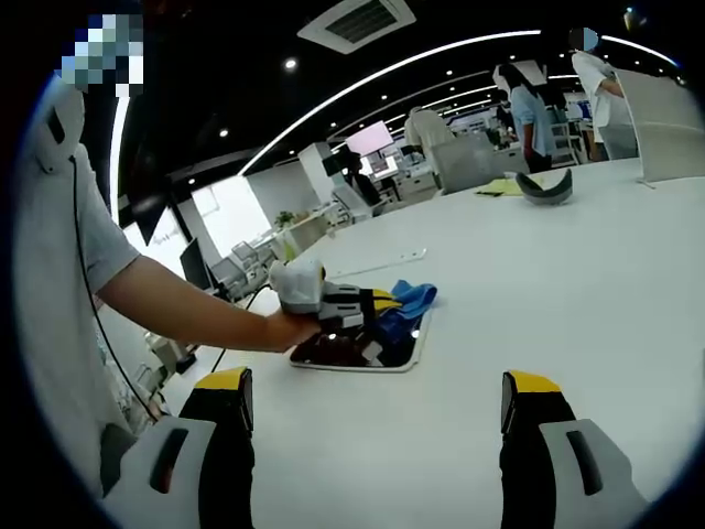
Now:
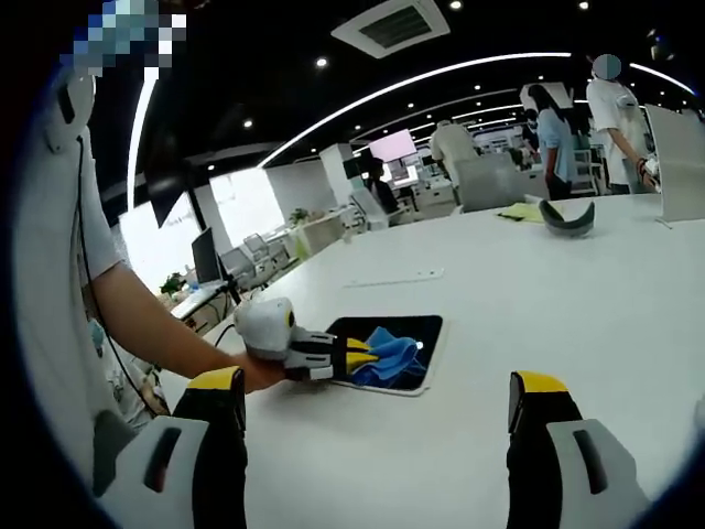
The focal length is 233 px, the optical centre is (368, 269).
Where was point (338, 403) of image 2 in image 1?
[331, 388]
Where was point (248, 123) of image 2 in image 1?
[224, 133]
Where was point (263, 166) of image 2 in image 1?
[244, 174]
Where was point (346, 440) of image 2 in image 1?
[341, 422]
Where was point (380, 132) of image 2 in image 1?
[356, 127]
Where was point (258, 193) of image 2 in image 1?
[241, 201]
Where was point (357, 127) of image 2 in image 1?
[333, 124]
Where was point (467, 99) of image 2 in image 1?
[440, 85]
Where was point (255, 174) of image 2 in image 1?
[236, 183]
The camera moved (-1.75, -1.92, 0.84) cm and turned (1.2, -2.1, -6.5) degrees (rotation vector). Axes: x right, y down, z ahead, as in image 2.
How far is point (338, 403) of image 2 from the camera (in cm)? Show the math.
In image 1: (331, 388)
Lens distortion: too large to triangulate
Depth ≈ 27.0 cm
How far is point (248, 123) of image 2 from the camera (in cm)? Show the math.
In image 1: (224, 133)
Lens distortion: too large to triangulate
Depth ≈ 299.2 cm
